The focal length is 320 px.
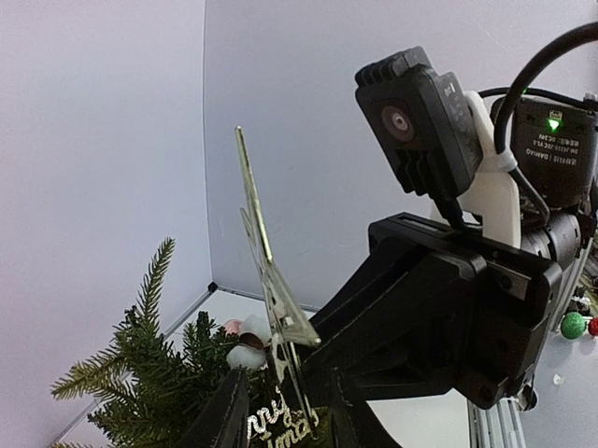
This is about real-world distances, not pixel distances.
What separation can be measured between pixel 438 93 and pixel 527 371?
0.117m

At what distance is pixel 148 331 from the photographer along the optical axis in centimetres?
18.9

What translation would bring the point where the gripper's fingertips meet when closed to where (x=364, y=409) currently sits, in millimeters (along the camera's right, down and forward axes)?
(19, -6, -25)

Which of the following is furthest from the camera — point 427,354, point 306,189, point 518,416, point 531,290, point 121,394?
point 306,189

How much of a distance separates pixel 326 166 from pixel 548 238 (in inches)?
24.82

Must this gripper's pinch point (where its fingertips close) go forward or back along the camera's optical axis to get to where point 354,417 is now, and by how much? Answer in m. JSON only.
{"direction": "back", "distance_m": 0.028}

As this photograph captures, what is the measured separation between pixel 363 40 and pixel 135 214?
62.2cm

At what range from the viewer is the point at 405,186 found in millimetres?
124

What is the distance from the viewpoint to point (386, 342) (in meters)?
0.107

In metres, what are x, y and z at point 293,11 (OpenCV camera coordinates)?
(0.008, -0.484, 0.635)

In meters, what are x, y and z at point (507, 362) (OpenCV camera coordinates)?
(0.088, 0.058, 0.099)

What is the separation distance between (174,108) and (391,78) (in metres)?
0.691

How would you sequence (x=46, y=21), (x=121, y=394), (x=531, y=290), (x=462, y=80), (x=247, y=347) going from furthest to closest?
(x=462, y=80) > (x=46, y=21) > (x=247, y=347) > (x=121, y=394) > (x=531, y=290)

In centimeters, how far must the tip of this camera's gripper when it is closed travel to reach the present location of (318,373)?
1.4

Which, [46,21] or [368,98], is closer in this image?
[368,98]

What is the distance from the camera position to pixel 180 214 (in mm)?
775

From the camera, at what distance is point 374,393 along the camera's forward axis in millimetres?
115

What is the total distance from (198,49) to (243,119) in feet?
0.740

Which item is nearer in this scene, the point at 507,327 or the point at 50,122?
the point at 507,327

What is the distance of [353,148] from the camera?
2.348ft

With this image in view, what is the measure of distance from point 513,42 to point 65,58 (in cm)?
87.9

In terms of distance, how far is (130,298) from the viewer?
62.0cm

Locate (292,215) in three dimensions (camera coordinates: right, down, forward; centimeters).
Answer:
(0.7, -1.0, 82.0)

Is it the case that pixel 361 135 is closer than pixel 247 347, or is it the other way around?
pixel 247 347

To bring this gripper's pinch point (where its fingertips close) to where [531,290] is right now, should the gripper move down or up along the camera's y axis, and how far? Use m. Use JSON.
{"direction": "up", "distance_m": 0.026}

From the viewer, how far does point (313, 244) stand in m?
0.829

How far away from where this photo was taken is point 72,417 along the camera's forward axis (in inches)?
17.35
